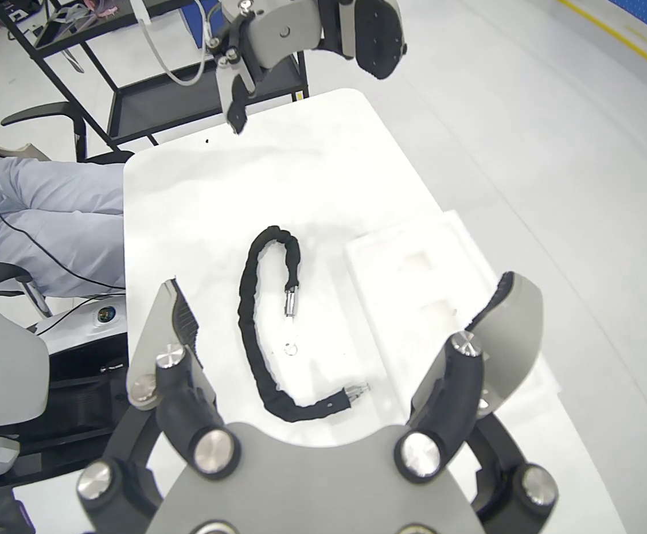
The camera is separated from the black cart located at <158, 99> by 106.3 cm.
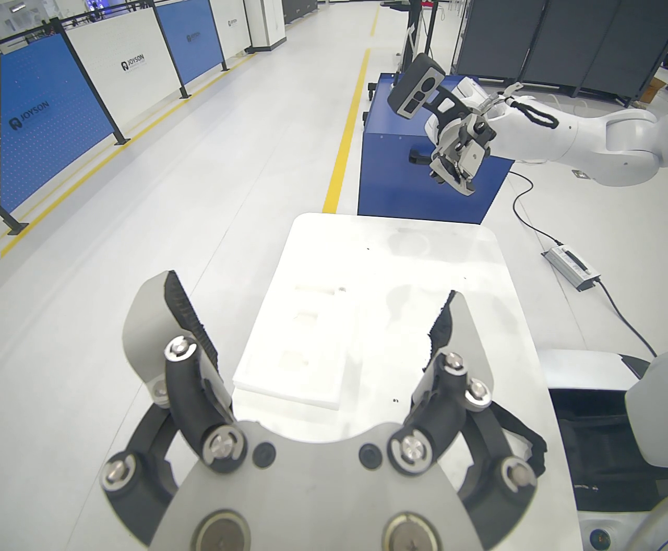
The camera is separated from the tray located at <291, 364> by 47.7 cm.
